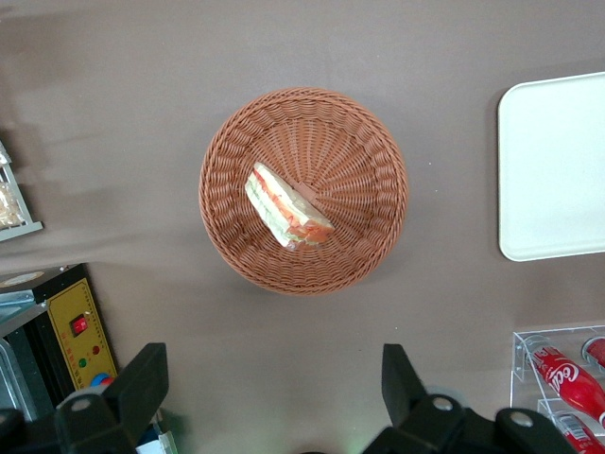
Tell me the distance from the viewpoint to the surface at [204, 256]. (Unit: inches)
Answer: ~23.5 inches
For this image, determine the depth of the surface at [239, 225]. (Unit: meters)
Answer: ~0.567 meters
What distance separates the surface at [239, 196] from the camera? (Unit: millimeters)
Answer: ~562 millimeters
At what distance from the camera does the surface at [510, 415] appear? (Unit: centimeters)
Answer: ~9.7 centimeters
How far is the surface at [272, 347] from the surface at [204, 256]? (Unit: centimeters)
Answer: ~19.5 centimeters
